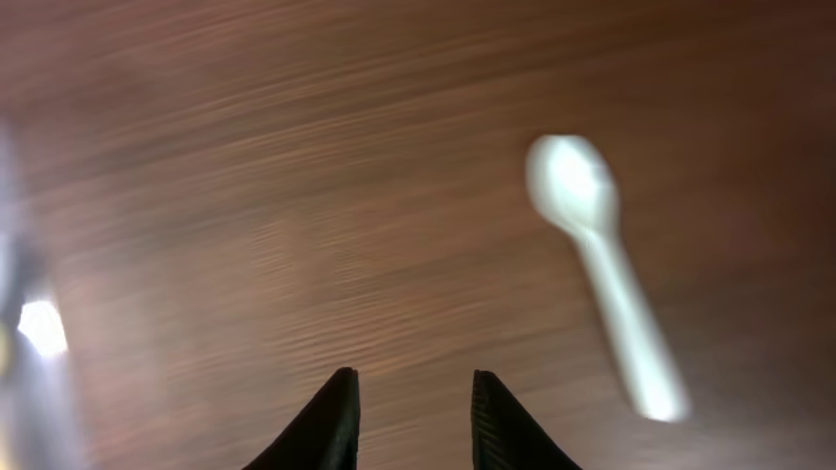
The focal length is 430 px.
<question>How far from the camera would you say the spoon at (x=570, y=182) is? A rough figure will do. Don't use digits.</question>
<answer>Two hundred twenty-five millimetres</answer>
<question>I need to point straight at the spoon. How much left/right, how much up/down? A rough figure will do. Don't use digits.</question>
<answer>Right: eighty-two millimetres; up: three millimetres</answer>
